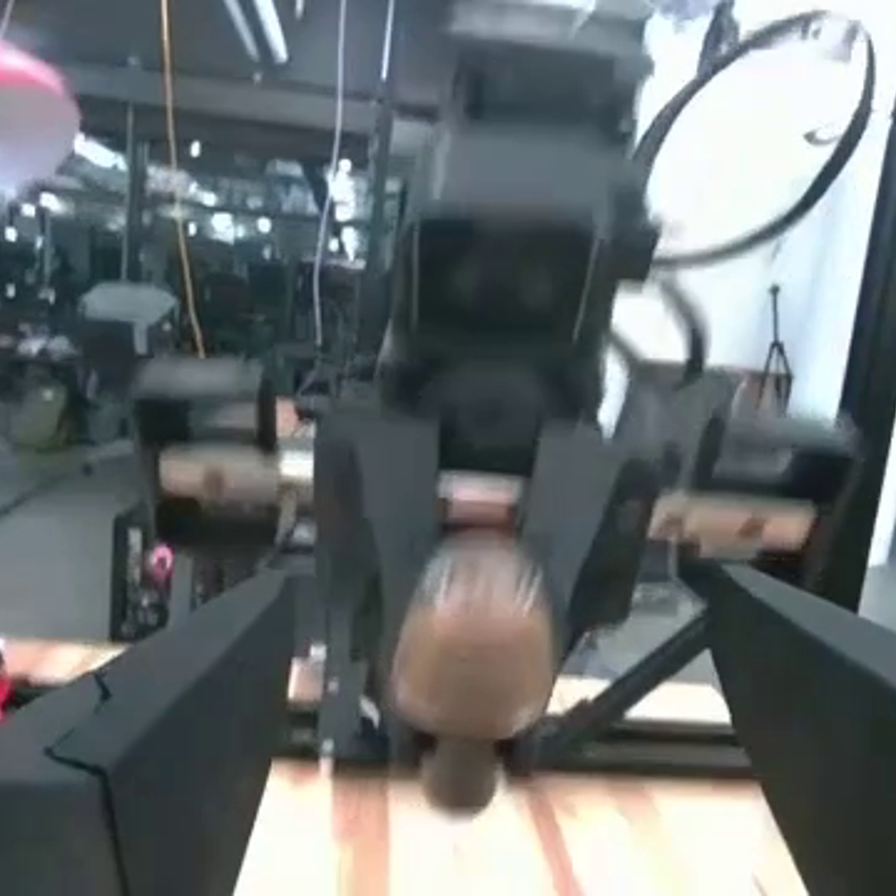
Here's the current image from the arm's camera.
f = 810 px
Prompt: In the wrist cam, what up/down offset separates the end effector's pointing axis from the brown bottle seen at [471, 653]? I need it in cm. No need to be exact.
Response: down by 2

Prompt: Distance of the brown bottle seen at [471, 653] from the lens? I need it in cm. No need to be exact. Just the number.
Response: 13

